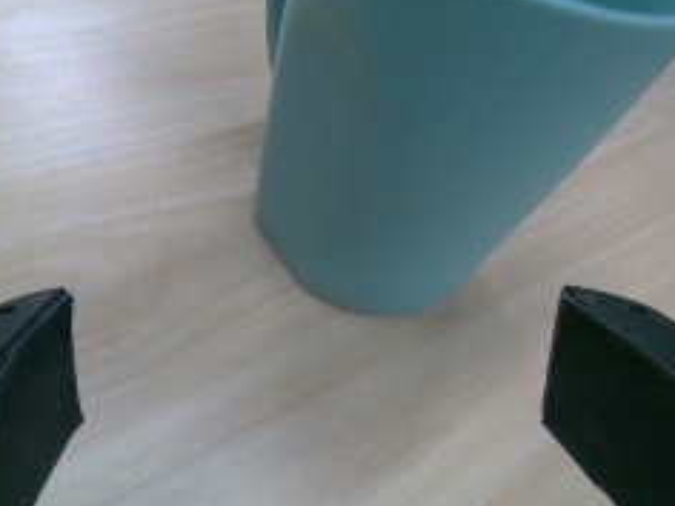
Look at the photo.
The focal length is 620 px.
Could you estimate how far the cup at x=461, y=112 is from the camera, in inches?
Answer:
~5.0 inches
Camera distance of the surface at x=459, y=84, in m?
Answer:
~0.122 metres
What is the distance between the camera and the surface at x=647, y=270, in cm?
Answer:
~24.7 centimetres
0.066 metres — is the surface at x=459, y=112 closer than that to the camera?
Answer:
no
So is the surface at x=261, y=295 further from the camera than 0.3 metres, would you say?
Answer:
no
